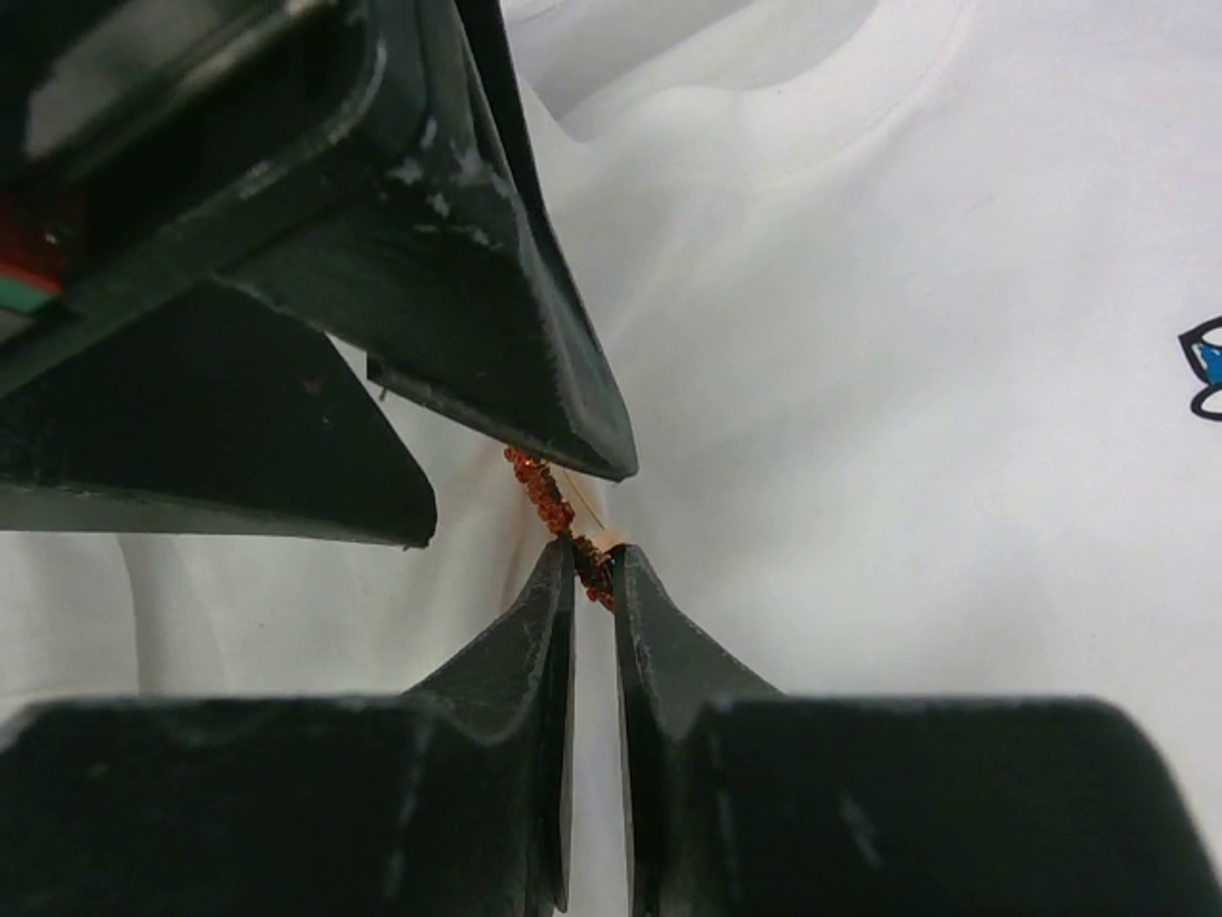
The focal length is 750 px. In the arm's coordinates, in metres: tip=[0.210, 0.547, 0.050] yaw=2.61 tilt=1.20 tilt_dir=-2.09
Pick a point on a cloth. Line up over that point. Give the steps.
Cloth: at (888, 243)
Going straight down, the gripper lands at: (602, 588)
Gap right in the image ≈ 0.077 m
Gap up in the image ≈ 0.090 m
Image right, in the arm's axes = (cos(yaw), sin(yaw)) = (cos(2.61), sin(2.61)) = (-0.862, 0.507)
Image up, in the arm's axes = (-sin(yaw), cos(yaw)) = (-0.507, -0.862)
Move = gap right · image right + gap up · image up = 0.077 · (-0.862, 0.507) + 0.090 · (-0.507, -0.862) = (-0.112, -0.039) m
Target = tip + move = (0.210, 0.547) + (-0.112, -0.039) = (0.098, 0.508) m
Distance to move = √((-0.112)² + (-0.039)²) = 0.119 m
Lined up before the move (within 0.02 m)? 0.119 ≥ 0.02, so no
